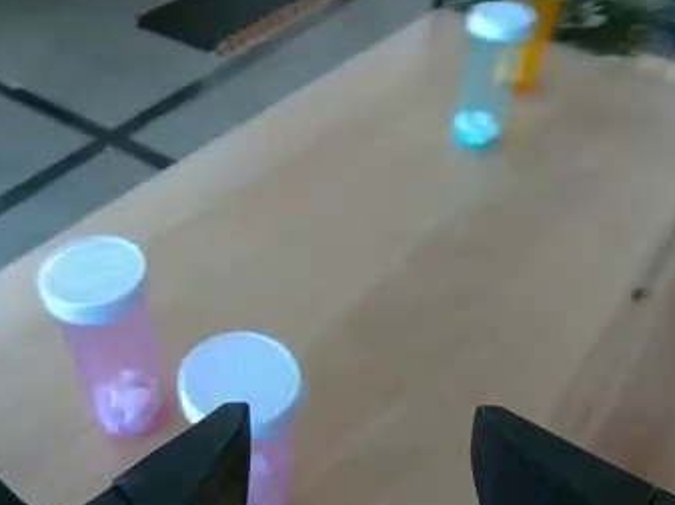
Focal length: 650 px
Should a gripper that must stay clear of the pink bottle at (95,269) avoid moving left from the white cap at (237,367), as seen by the camera?
A) yes
B) no

A)

Is the white cap at (237,367) the wrong answer to 'which is more to the right in this image, the white cap at (237,367) or the pink bottle at (95,269)?'
A) yes
B) no

B)

If the robot must leave behind whichever item appears nearer the bottom of the photo, which of the pink bottle at (95,269) or the white cap at (237,367) does it take?
A) the white cap
B) the pink bottle

B)

